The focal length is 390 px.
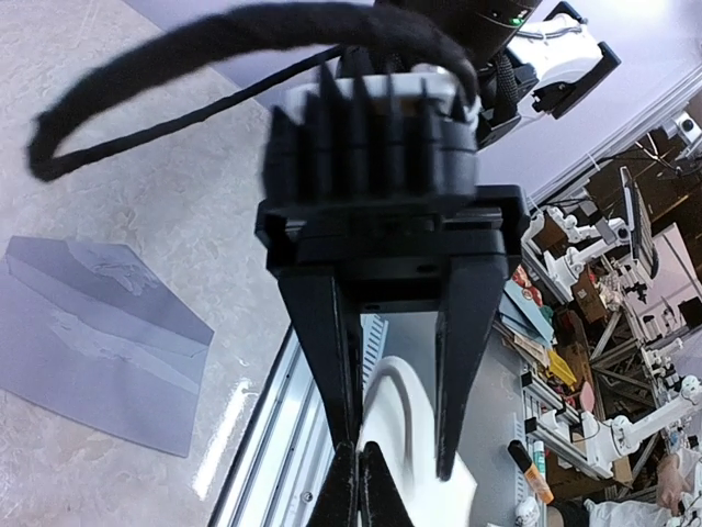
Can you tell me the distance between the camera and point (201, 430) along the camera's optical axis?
30.4 cm

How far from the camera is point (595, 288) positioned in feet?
9.24

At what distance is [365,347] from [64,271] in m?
0.36

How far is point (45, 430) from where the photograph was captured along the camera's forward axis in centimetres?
21.2

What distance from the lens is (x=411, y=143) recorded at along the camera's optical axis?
8.2 centimetres

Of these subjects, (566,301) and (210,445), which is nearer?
(210,445)

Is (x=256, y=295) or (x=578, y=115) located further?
(x=578, y=115)

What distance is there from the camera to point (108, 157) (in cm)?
38.0

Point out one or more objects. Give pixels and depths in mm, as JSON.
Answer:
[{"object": "envelope", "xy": [93, 342], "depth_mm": 276}]

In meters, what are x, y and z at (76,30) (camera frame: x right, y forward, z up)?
(-0.439, 0.426, 0.372)

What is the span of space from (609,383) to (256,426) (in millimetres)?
3846

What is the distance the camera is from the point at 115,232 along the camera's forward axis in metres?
0.34

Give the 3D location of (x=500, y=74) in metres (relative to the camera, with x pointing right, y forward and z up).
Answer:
(0.073, 0.166, 0.093)

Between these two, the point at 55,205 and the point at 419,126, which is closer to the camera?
the point at 419,126

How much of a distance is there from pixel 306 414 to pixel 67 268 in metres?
0.28

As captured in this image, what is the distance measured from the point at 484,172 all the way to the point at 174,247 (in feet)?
1.93

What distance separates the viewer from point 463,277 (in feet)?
0.39

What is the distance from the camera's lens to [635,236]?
1.810 feet
